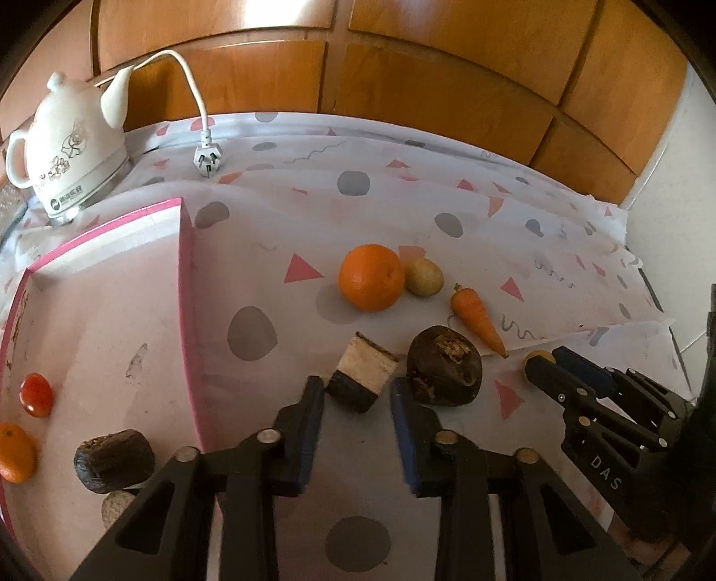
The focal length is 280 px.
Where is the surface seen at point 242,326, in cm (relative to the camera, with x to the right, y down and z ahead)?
(-6.1, 0.8, 14.0)

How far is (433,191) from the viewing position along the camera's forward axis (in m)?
0.257

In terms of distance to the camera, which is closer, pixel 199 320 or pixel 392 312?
pixel 199 320

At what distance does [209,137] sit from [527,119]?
474 millimetres

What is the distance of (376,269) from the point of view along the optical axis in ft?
0.502

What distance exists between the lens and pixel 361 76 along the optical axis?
27.2 centimetres

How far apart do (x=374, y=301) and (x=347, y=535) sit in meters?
0.128

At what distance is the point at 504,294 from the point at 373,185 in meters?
0.156

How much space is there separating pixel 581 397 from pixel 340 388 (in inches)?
4.95

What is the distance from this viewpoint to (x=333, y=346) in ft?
0.508

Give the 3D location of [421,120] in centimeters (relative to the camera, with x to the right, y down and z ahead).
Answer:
(9.8, -28.8, 33.2)

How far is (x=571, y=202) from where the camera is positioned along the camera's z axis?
0.388 meters

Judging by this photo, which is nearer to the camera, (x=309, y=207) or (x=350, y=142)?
(x=309, y=207)

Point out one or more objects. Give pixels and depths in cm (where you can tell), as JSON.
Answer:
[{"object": "small red tomato", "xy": [36, 395]}, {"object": "small orange fruit", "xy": [15, 452]}, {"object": "carrot", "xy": [476, 319], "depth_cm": 17.3}, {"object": "cut chunk", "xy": [363, 377], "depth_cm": 11.7}, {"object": "dark round root", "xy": [445, 366], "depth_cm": 13.4}, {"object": "white kettle", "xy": [71, 147]}]

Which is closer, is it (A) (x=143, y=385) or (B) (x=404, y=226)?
(A) (x=143, y=385)

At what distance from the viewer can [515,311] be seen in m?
0.204

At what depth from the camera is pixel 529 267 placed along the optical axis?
244 millimetres

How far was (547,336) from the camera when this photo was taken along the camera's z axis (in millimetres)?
195
